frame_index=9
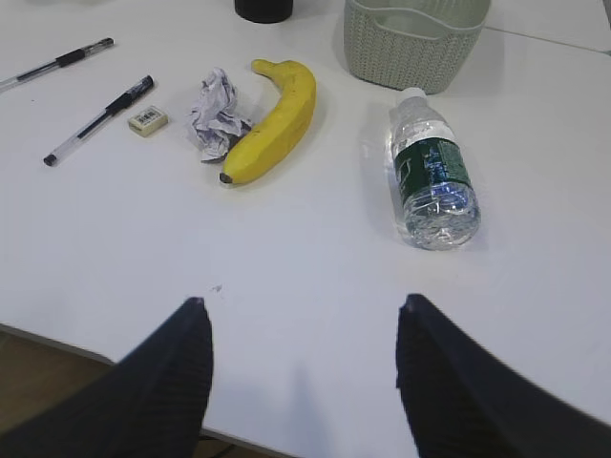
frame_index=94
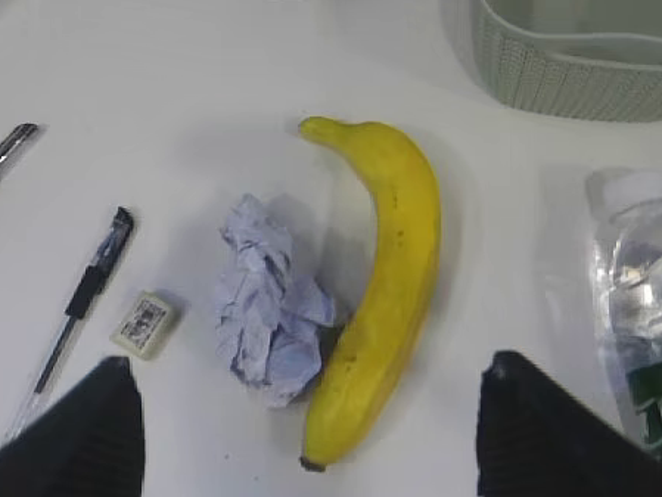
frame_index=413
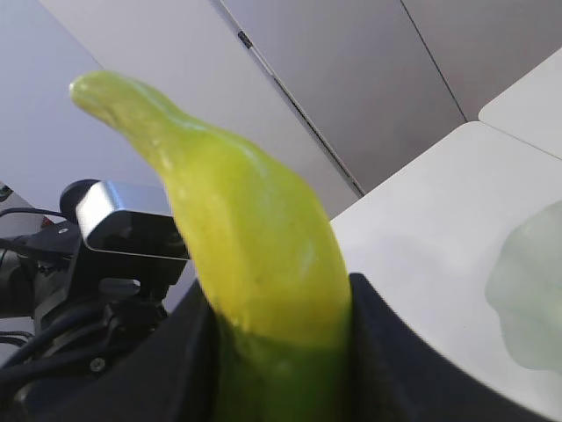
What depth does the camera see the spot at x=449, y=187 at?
About 67.0 cm from the camera.

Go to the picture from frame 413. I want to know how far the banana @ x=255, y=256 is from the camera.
That's 9.1 cm.

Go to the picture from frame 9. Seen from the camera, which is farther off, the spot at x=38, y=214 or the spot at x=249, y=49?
The spot at x=249, y=49 is further.

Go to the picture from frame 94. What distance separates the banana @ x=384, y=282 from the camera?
Somewhere near 36.5 cm.

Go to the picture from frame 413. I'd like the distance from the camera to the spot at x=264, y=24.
It's 116.1 cm away.

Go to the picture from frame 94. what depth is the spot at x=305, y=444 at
That's 35.5 cm.

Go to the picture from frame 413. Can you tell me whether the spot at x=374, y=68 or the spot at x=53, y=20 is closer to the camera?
The spot at x=53, y=20, by the look of it.

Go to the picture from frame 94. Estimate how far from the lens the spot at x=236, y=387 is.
It's about 39.2 cm away.

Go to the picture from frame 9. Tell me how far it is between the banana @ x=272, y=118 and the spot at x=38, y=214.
Looks like 21.9 cm.

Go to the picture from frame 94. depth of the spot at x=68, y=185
The camera is 44.2 cm from the spot at x=68, y=185.

